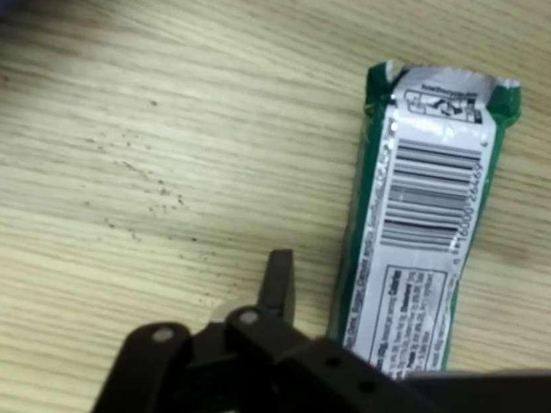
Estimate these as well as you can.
Operator: Find the distance between the spot at (x=234, y=69) and the camera.
A: 0.156 m
B: 0.080 m
Robot: A
Operator: Judging from the image, how far is the spot at (x=173, y=143) from the spot at (x=234, y=69)?
A: 0.017 m
B: 0.100 m
C: 0.055 m
D: 0.031 m
Robot: D
Operator: So how far away from us is the spot at (x=88, y=155) in this picture?
A: 0.034 m
B: 0.074 m
C: 0.163 m
Robot: C
Operator: How far does the camera sit from the spot at (x=173, y=143)?
A: 0.162 m
B: 0.334 m
Robot: A
